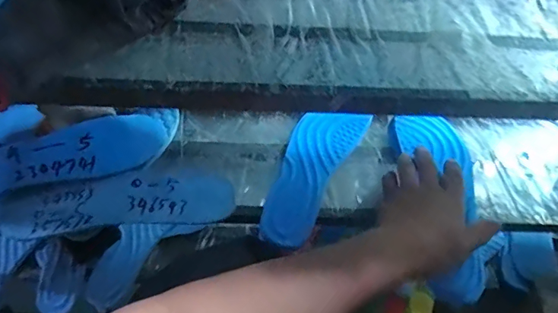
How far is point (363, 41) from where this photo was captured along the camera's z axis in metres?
0.41

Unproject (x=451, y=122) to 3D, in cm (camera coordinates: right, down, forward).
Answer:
(23.7, -4.6, 59.7)

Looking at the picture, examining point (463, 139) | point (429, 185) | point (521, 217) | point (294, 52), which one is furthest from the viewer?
point (463, 139)

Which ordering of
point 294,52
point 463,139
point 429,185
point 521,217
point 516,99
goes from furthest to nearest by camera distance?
point 463,139
point 521,217
point 429,185
point 294,52
point 516,99

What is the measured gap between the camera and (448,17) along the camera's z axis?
429 millimetres

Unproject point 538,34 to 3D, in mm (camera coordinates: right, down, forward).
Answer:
(252, -119, 423)

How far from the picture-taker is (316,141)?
22.15 inches

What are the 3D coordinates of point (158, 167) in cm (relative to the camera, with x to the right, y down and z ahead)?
(-14.8, 1.4, 53.5)

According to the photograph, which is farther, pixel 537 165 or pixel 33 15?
pixel 537 165

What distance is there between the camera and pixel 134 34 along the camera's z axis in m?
0.39

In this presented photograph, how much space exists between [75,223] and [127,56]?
0.666 feet

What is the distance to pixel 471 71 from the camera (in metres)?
0.38

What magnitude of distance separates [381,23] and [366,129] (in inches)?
7.41

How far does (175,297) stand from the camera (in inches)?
13.00

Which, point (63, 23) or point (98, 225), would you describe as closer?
point (63, 23)

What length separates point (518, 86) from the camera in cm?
36.5

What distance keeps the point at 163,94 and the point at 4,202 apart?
9.49 inches

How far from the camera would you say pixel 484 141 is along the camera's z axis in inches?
22.75

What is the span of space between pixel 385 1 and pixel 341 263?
0.27 metres

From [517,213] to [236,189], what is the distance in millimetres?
334

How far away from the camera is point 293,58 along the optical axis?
389 mm

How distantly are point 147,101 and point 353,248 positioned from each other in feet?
0.71

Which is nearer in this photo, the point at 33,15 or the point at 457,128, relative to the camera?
the point at 33,15
